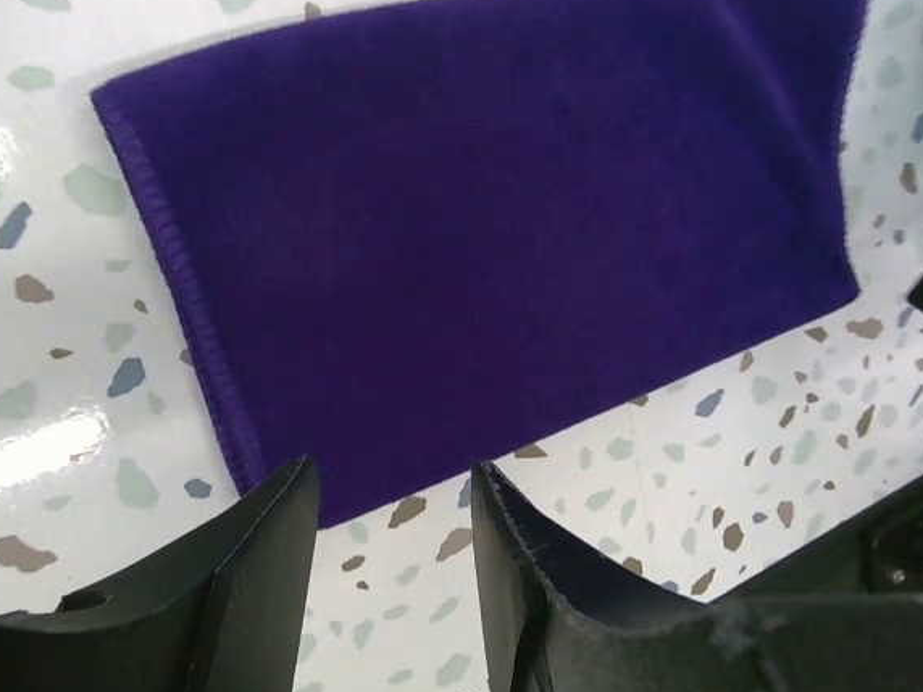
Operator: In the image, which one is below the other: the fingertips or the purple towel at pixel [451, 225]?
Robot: the fingertips
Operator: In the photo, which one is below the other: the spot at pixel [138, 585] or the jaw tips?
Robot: the spot at pixel [138, 585]
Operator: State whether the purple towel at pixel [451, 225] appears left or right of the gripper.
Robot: right
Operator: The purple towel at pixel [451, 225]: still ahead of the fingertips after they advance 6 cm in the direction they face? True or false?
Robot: true
